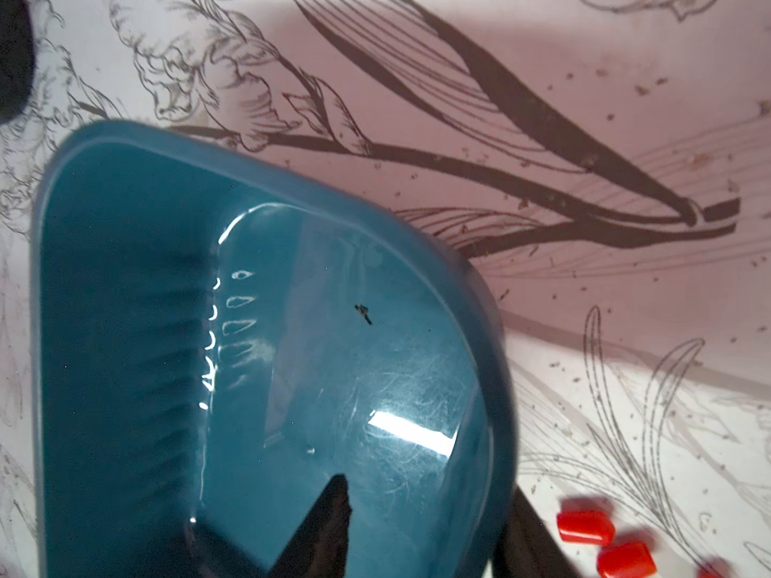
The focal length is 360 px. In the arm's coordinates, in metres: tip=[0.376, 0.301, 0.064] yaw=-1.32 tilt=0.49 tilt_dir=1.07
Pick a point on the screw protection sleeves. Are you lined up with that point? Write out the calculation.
Screw protection sleeves: at (625, 562)
Where the gripper would land: (465, 416)
Gap right in the image ≈ 0.057 m
Gap up in the image ≈ -0.042 m
Image right, in the arm's axes = (cos(yaw), sin(yaw)) = (cos(-1.32), sin(-1.32)) = (0.248, -0.969)
Image up, in the arm's axes = (-sin(yaw), cos(yaw)) = (0.969, 0.248)
Move = gap right · image right + gap up · image up = 0.057 · (0.248, -0.969) + (-0.042) · (0.969, 0.248) = (-0.027, -0.066) m
New position = tip + move = (0.376, 0.301) + (-0.027, -0.066) = (0.349, 0.235) m
Distance to move = √((-0.027)² + (-0.066)²) = 0.071 m
Lined up (within 0.02 m)? 0.071 ≥ 0.02, so no
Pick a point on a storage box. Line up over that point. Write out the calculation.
Storage box: at (81, 320)
Where the gripper would land: (465, 416)
Gap right in the image ≈ -0.147 m
Gap up in the image ≈ 0.030 m
Image right, in the arm's axes = (cos(yaw), sin(yaw)) = (cos(-1.32), sin(-1.32)) = (0.248, -0.969)
Image up, in the arm's axes = (-sin(yaw), cos(yaw)) = (0.969, 0.248)
Move = gap right · image right + gap up · image up = -0.147 · (0.248, -0.969) + 0.030 · (0.969, 0.248) = (-0.007, 0.150) m
New position = tip + move = (0.376, 0.301) + (-0.007, 0.150) = (0.369, 0.451) m
Distance to move = √((-0.007)² + 0.150²) = 0.150 m
Lined up before the move (within 0.02 m)? 0.150 ≥ 0.02, so no
